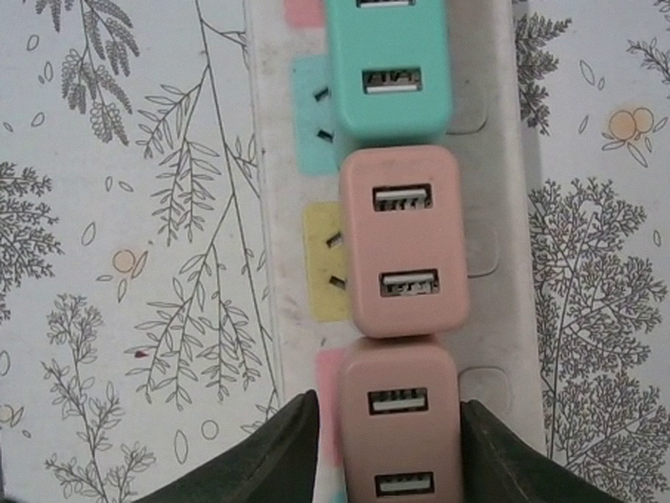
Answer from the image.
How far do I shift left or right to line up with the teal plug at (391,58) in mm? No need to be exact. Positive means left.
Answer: -1
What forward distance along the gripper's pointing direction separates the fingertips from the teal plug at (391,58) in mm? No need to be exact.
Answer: 41
